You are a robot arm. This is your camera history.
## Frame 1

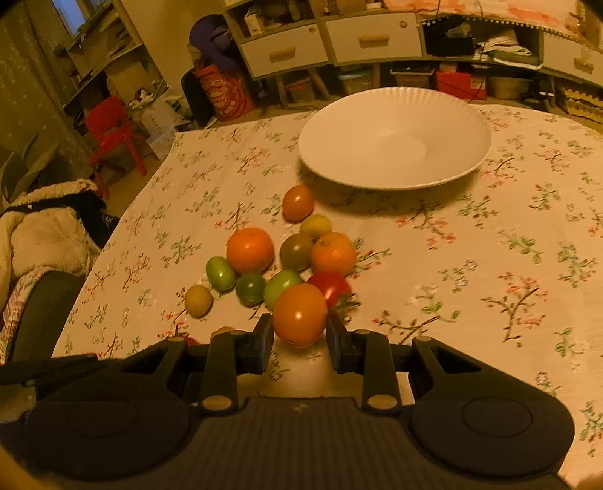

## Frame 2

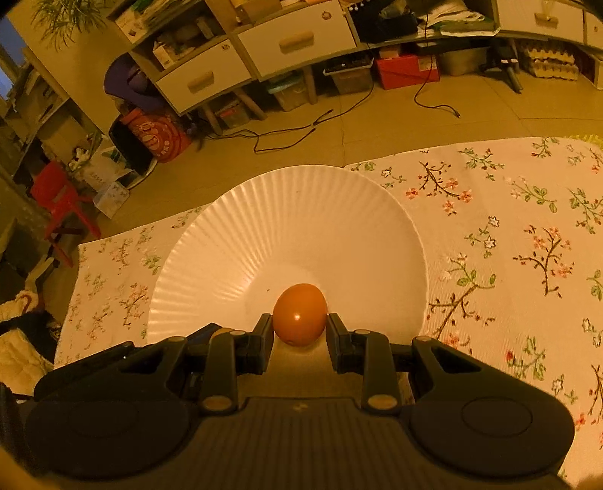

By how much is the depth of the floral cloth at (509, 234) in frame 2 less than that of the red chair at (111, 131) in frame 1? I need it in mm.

1143 millimeters

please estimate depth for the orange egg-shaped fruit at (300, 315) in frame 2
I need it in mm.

144 millimeters

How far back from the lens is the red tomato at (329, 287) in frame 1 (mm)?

188 millimeters

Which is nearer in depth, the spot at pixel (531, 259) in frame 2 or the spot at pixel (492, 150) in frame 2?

the spot at pixel (531, 259) in frame 2

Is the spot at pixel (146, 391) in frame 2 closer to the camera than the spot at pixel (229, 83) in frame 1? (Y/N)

Y

